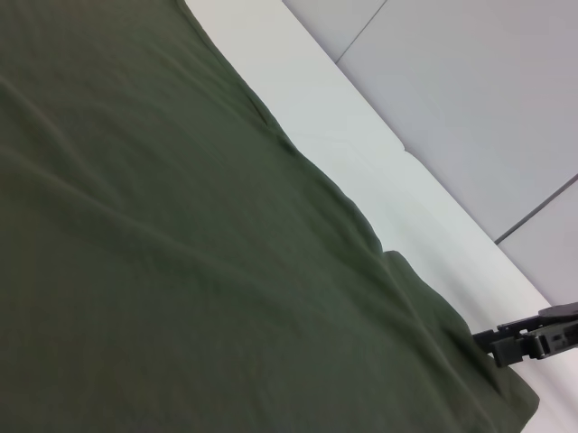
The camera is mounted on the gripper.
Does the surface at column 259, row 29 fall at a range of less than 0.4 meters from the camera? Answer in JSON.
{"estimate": false}
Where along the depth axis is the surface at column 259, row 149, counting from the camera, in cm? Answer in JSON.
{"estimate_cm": 49.1}
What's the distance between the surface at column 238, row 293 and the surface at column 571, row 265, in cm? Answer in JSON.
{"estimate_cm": 54.3}
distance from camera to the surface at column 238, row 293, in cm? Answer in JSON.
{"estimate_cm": 33.5}
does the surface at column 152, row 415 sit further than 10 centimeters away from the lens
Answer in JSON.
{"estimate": true}
